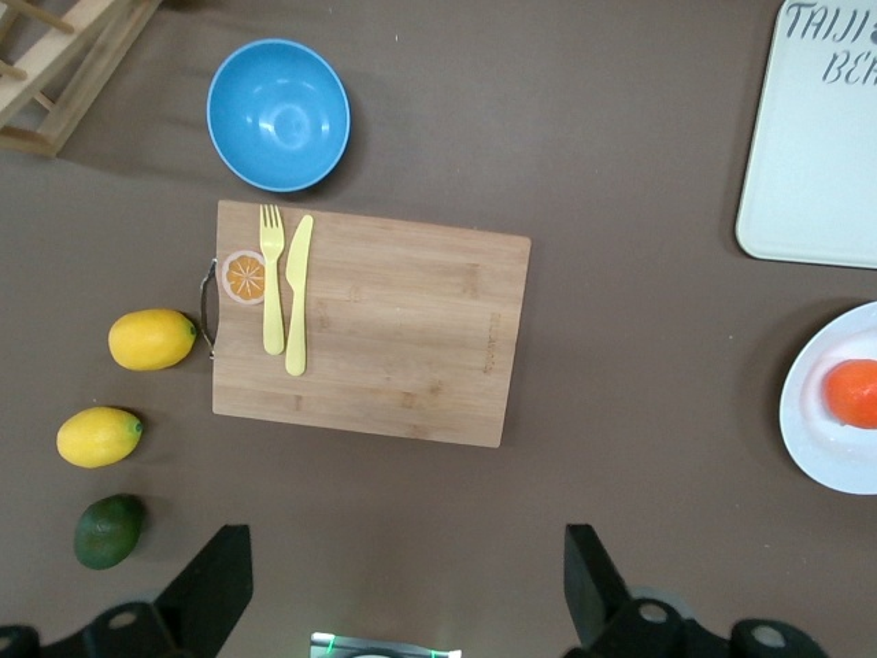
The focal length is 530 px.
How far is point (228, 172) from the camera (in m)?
0.556
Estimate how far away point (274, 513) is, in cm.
64.3
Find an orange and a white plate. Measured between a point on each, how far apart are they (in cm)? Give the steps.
Orange: at (851, 384), depth ~ 55.5 cm
White plate: at (836, 453), depth ~ 60.9 cm
Offset across the image ~ 8.8 cm
Depth offset = 60.9 - 55.5 = 5.4 cm
Distance = sqrt(offset across the image**2 + depth offset**2) = sqrt(8.8**2 + 5.4**2) = 10.3 cm
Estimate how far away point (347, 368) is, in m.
0.585
